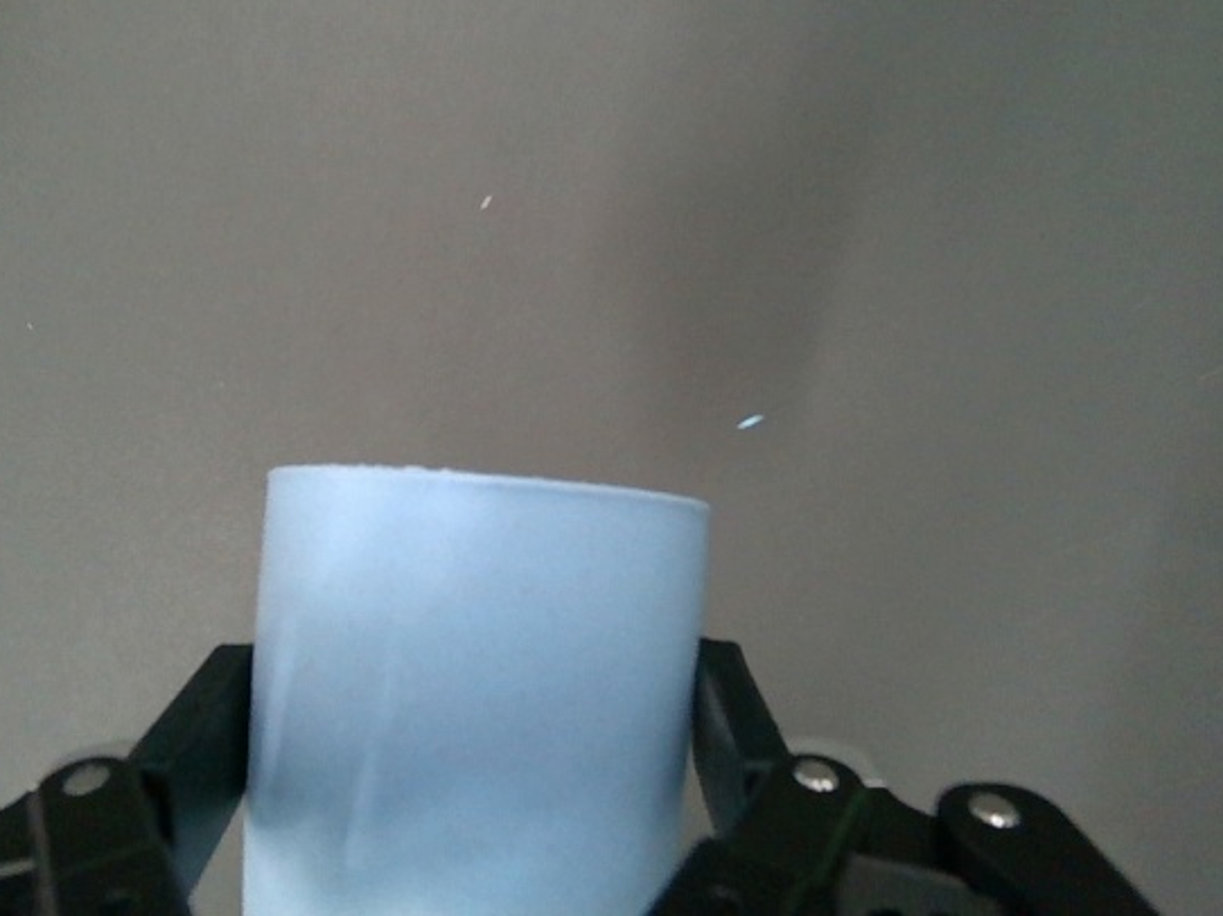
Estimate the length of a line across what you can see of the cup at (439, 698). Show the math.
Actual size ≈ 6.4 cm
Endpoints: (252, 687), (689, 714)
Apparent size = sqrt((689 - 252)^2 + (714 - 687)^2) = 438 px
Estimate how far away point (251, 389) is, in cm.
38.7
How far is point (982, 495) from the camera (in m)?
0.40
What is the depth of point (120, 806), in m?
0.10
